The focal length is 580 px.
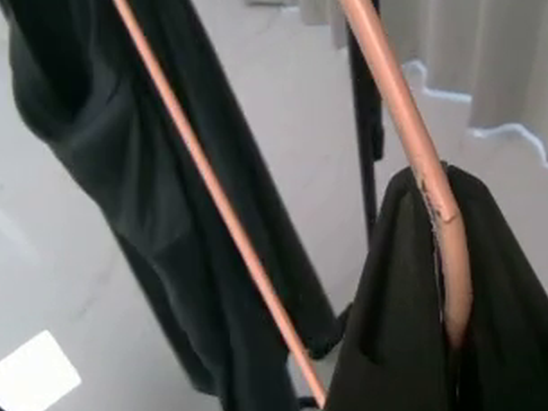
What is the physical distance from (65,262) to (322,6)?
1030 mm

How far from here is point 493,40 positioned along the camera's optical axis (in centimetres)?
129.4

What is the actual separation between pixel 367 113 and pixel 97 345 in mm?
845

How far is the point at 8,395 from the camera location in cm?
132.4

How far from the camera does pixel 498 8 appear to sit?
1.231m

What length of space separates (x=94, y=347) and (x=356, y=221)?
0.647 metres

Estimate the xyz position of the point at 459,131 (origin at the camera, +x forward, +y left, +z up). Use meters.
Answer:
(1.526, -0.502, 0.204)

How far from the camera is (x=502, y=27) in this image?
126.4cm

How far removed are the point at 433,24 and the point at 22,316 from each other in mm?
1219

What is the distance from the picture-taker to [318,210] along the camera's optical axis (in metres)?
1.451

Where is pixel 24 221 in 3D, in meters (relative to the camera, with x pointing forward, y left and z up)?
(1.601, 0.622, -0.039)

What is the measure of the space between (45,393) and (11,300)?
10.57 inches

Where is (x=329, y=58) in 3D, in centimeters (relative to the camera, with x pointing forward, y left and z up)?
(176.6, -17.0, 45.3)

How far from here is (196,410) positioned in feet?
3.993

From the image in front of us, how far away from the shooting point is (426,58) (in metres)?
1.575

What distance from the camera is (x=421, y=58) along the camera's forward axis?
5.416ft

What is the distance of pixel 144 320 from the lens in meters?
1.359

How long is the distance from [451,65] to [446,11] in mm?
165
